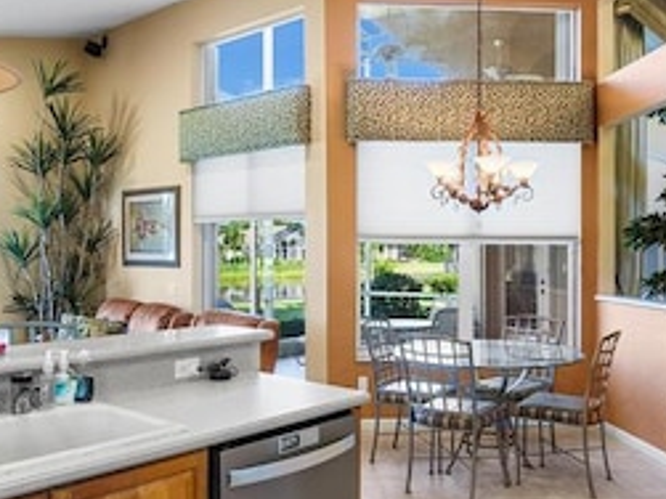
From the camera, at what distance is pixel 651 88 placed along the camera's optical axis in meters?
5.13

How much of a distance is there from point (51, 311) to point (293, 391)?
18.7ft

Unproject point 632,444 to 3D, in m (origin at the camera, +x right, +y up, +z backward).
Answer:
(1.98, -1.29, -5.29)

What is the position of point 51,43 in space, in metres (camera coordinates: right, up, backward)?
(-2.77, 2.03, -7.97)

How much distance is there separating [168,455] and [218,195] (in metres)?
4.88

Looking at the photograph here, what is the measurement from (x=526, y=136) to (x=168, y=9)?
3470 millimetres

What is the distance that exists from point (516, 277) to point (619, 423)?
1249mm

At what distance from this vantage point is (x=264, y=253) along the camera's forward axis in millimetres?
6503

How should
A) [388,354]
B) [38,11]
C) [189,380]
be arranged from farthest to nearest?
[38,11], [388,354], [189,380]

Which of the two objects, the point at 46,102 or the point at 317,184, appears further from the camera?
the point at 46,102

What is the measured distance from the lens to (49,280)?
25.2ft

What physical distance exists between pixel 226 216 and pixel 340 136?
1.42 metres

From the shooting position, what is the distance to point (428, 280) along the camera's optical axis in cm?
599

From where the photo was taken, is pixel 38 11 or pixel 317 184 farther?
pixel 38 11

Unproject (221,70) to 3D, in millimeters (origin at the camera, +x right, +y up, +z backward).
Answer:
(-955, 1542, -6940)

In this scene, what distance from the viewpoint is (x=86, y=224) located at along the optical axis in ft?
25.9

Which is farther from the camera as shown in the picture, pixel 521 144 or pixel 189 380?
pixel 521 144

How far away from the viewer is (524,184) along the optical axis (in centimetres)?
488

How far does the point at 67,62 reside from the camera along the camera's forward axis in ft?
26.2

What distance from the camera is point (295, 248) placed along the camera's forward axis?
20.4ft

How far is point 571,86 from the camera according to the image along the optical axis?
5.72 metres

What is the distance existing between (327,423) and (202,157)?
182 inches

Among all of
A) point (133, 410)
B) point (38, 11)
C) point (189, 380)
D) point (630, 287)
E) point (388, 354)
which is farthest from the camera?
point (38, 11)
